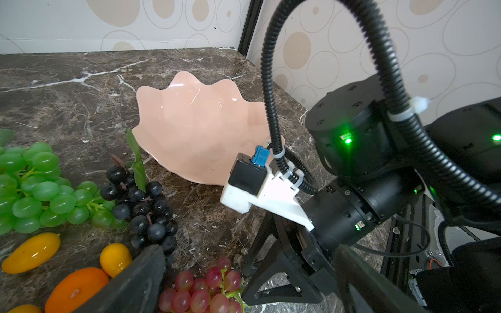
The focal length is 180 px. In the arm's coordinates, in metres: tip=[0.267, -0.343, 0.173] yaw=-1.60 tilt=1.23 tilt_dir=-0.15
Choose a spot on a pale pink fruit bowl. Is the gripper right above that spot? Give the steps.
Pale pink fruit bowl: at (195, 122)
Spot straight below the gripper: (206, 293)
Error right in the picture ≈ -0.062 m
Error up in the picture ≈ 0.262 m
Picture right, in the arm's axes = (cos(yaw), sin(yaw)) = (cos(-1.60), sin(-1.60)) = (-0.029, -1.000)
Picture up, in the arm's axes = (-sin(yaw), cos(yaw)) = (1.000, -0.029)
Move = error right · picture right + error up · picture up = -0.062 · (-0.029, -1.000) + 0.262 · (1.000, -0.029) = (0.264, 0.054) m
New position = tip + move = (0.267, -0.343) + (0.264, 0.054) = (0.531, -0.289) m
Length of the move = √(0.264² + 0.054²) = 0.269 m
Lined up (within 0.02 m)? 0.269 ≥ 0.02, so no
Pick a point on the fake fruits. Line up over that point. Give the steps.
Fake fruits: at (40, 190)
Spot straight below the gripper: (206, 293)
Error right in the picture ≈ -0.179 m
Error up in the picture ≈ 0.071 m
Picture right, in the arm's axes = (cos(yaw), sin(yaw)) = (cos(-1.60), sin(-1.60)) = (-0.029, -1.000)
Picture up, in the arm's axes = (-sin(yaw), cos(yaw)) = (1.000, -0.029)
Move = error right · picture right + error up · picture up = -0.179 · (-0.029, -1.000) + 0.071 · (1.000, -0.029) = (0.076, 0.177) m
New position = tip + move = (0.267, -0.343) + (0.076, 0.177) = (0.343, -0.166) m
Length of the move = √(0.076² + 0.177²) = 0.193 m
Lined up before moving (within 0.02 m)? 0.193 ≥ 0.02, so no
